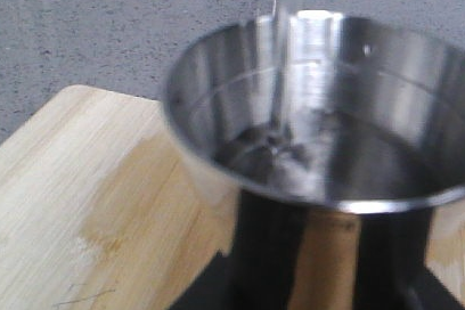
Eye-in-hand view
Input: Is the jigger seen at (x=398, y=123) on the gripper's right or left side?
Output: To bring the tool in line with the jigger seen at (x=398, y=123), nudge it right.
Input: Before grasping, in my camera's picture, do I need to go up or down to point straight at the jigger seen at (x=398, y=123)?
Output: Seen from the hand camera, aiming at the jigger seen at (x=398, y=123) calls for a shift up.
